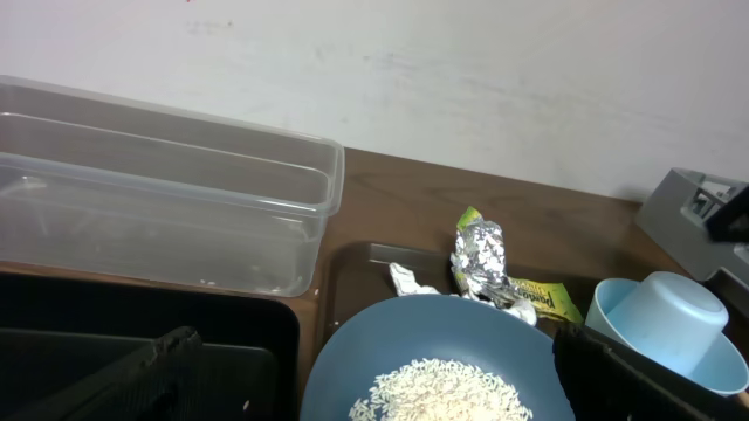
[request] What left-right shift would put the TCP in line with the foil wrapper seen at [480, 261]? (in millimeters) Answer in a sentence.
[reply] To line the gripper up with the foil wrapper seen at [480, 261], it needs to move 98 millimeters to the right.
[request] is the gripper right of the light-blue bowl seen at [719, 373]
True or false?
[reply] false
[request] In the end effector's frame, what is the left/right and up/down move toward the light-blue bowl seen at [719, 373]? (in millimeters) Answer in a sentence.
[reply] The in-plane displacement from the gripper axis to the light-blue bowl seen at [719, 373] amounts to 277 millimeters to the right and 181 millimeters down.
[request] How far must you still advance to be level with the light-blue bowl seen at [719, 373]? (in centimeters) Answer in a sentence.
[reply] In the gripper's forward direction, the gap from the tips to the light-blue bowl seen at [719, 373] measures 14.7 centimeters.
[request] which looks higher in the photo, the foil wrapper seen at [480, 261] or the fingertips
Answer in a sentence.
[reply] In the photo, the foil wrapper seen at [480, 261] appears higher than the fingertips.
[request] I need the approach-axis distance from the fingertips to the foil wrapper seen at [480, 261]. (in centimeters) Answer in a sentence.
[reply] To be level with the foil wrapper seen at [480, 261], the gripper must still advance 23.5 centimeters.
